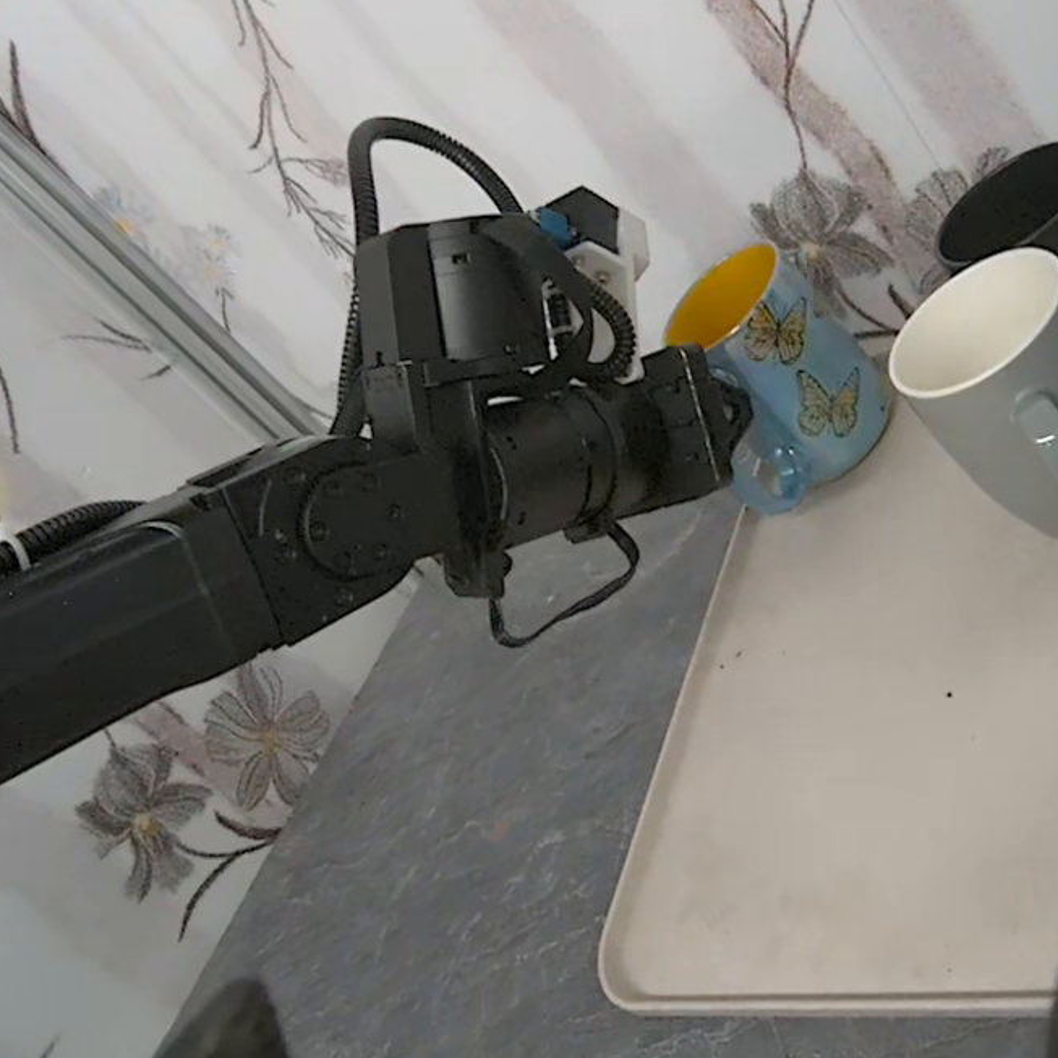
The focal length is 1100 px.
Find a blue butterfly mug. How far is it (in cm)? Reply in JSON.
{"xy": [799, 373], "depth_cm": 60.5}
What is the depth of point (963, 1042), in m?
0.364
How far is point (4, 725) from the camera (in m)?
0.346
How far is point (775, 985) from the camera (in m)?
0.425
